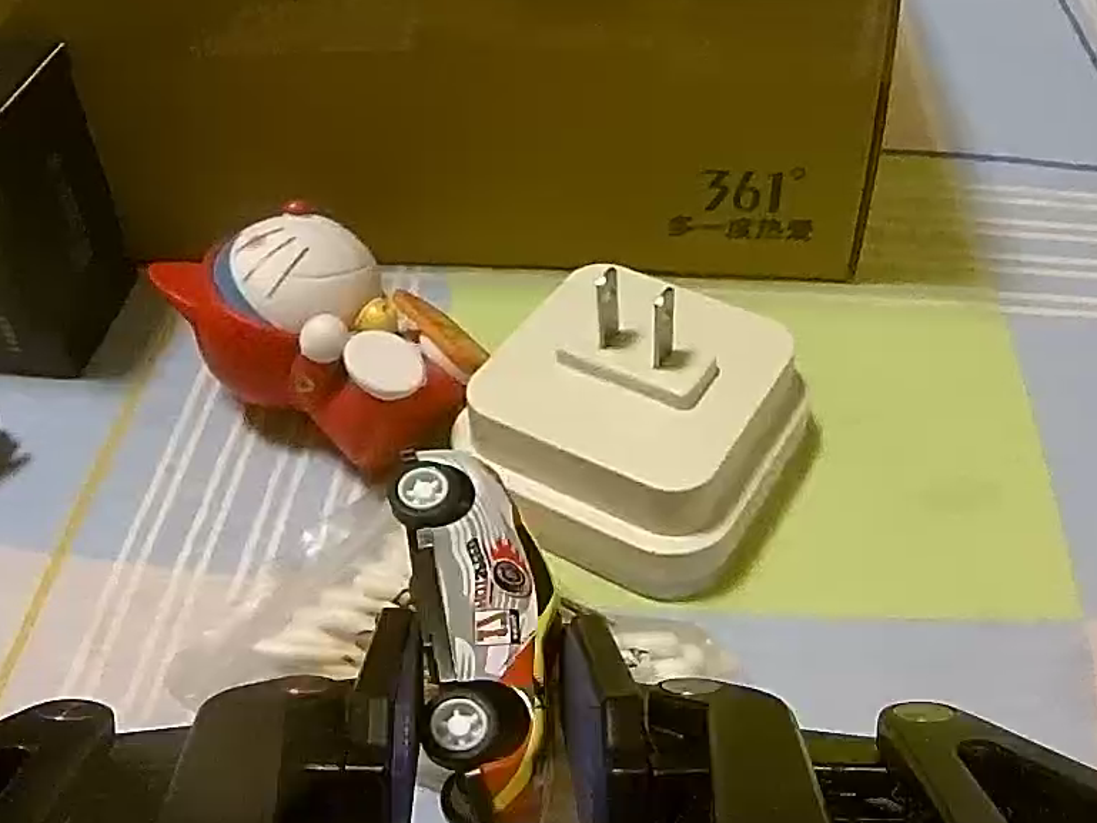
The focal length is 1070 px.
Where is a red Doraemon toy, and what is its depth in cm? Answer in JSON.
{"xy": [290, 315], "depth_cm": 22.3}
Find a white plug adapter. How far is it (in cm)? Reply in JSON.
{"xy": [638, 411], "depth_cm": 20.8}
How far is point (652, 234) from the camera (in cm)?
26.9
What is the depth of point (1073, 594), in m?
0.199
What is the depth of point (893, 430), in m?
0.235
